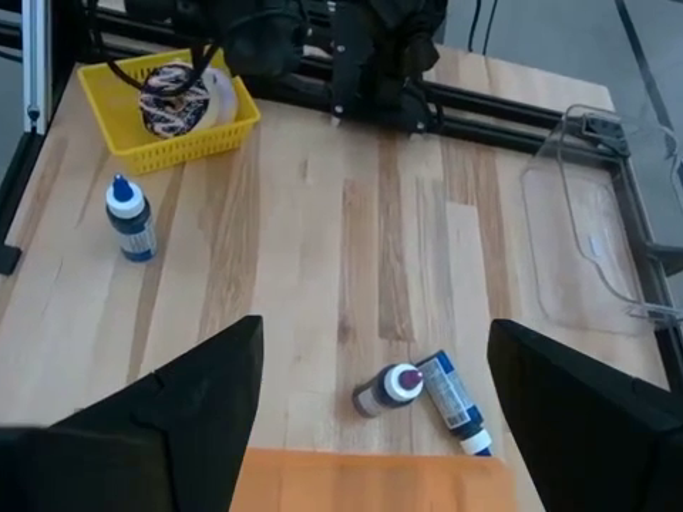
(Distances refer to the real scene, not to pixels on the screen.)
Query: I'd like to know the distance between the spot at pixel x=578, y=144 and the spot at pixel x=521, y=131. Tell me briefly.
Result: Just about 4 inches.
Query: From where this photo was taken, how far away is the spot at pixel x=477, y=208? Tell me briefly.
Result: Depth: 23 inches.
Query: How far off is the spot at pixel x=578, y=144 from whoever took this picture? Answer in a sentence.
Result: The spot at pixel x=578, y=144 sits about 26 inches away.
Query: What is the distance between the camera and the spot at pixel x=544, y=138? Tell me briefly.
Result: Close to 26 inches.
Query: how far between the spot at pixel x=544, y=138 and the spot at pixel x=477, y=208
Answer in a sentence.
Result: My estimate is 7 inches.
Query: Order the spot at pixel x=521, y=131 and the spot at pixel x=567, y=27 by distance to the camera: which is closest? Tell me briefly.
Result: Looks like the spot at pixel x=521, y=131.
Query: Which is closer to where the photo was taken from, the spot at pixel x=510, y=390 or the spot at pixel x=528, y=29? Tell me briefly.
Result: The spot at pixel x=510, y=390.
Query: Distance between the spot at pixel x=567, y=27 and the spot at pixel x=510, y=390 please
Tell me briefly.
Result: approx 119 inches
